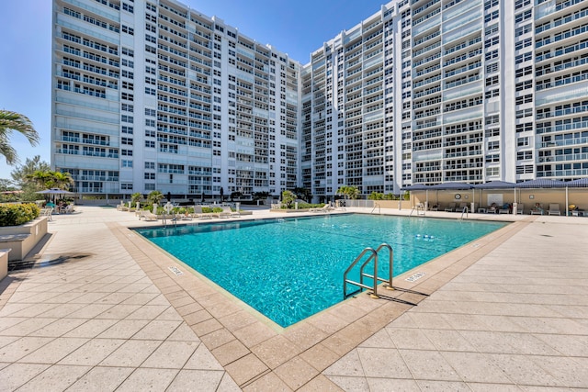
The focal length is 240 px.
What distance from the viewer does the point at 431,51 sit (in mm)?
42750

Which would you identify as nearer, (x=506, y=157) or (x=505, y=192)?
(x=505, y=192)

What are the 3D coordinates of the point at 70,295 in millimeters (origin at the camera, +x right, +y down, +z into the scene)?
(-4327, 1919, 4656)

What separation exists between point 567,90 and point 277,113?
180ft

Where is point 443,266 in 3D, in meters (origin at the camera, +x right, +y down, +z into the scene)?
(3.95, 1.87, 6.38)

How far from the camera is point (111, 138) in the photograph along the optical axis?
43.9 m

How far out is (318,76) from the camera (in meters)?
67.6

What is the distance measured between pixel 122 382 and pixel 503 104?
48430 mm

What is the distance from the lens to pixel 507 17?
35.2m

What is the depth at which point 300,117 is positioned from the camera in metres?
74.8

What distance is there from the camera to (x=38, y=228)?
31.7 ft

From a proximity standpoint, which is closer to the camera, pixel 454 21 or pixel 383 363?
pixel 383 363

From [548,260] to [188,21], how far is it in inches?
2628

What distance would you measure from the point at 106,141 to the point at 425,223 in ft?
171

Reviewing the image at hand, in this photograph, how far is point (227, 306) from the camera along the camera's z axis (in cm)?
414

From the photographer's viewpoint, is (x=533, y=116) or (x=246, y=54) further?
(x=246, y=54)

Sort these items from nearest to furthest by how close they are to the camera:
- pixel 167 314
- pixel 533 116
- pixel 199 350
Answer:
pixel 199 350, pixel 167 314, pixel 533 116

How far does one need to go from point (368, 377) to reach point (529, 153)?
44932 millimetres

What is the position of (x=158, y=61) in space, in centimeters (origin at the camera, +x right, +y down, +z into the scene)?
(-2737, -2710, 4862)

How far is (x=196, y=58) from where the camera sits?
53781 millimetres

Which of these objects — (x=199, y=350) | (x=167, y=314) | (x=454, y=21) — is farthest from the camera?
(x=454, y=21)

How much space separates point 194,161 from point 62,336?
177 feet

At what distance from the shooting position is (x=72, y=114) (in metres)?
40.5
